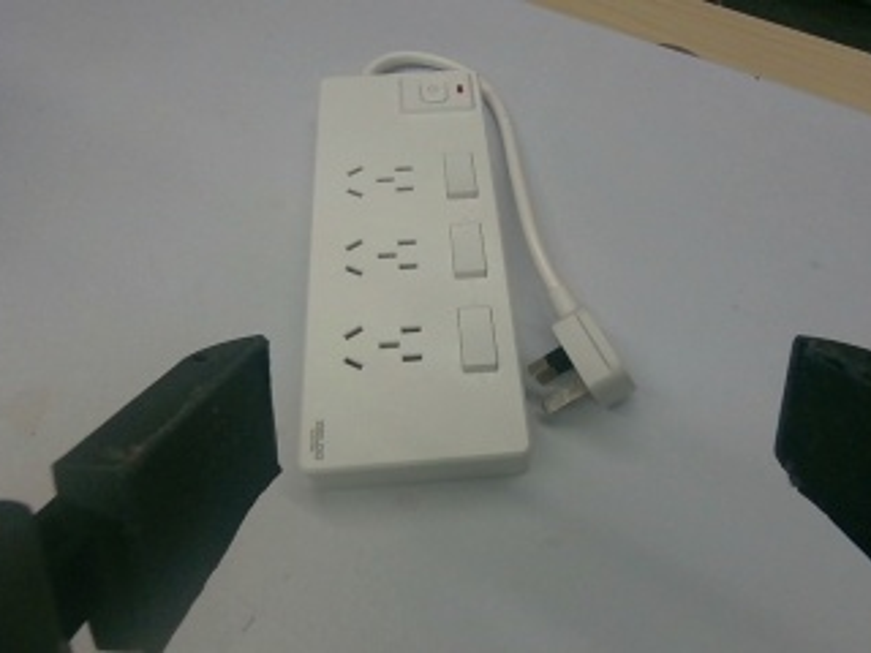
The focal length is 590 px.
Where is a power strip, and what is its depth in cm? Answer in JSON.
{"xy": [412, 374], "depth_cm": 23.1}
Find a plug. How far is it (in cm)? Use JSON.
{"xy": [581, 371], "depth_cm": 22.5}
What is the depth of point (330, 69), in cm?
35.6
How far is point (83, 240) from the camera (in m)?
0.292
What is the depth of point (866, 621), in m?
0.211
